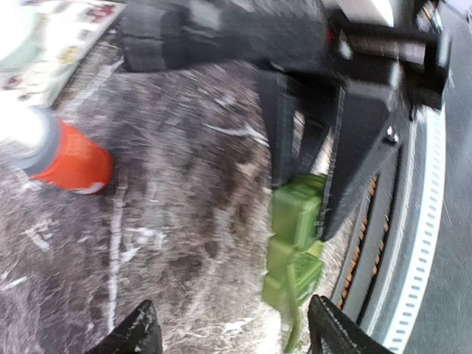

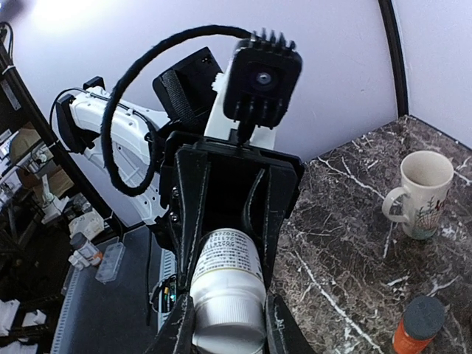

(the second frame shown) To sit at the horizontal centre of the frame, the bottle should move left.
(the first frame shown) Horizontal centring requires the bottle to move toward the right.
